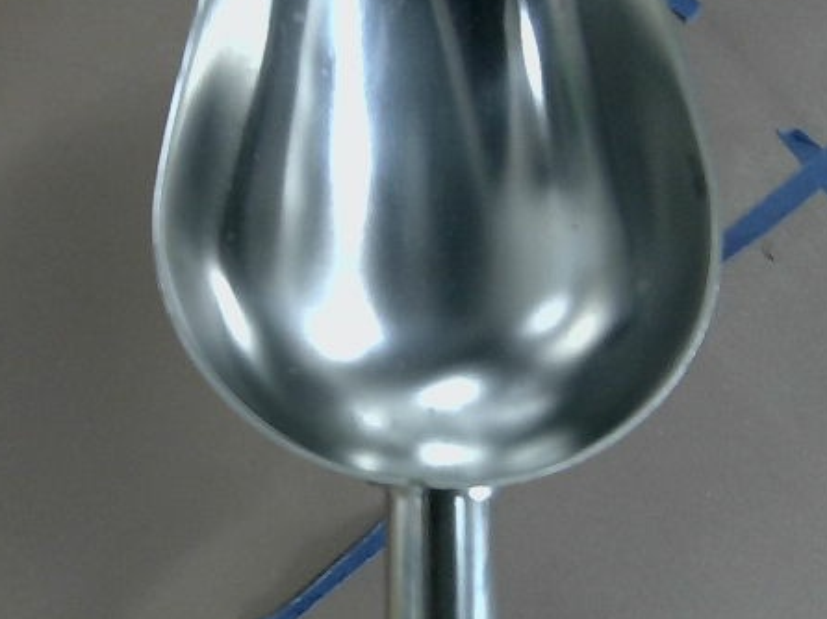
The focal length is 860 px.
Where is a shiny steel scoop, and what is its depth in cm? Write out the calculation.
Position in the image: (436, 176)
Endpoints: (184, 342), (699, 342)
Size in pixels = 699 - 184 = 515 px
True size ≈ 9.8 cm
Depth = focal length · true size / size in pixels = 860 · 9.8 / 515 = 16.4 cm
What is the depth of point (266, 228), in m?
0.163
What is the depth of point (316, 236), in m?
0.162
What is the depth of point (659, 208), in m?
0.168
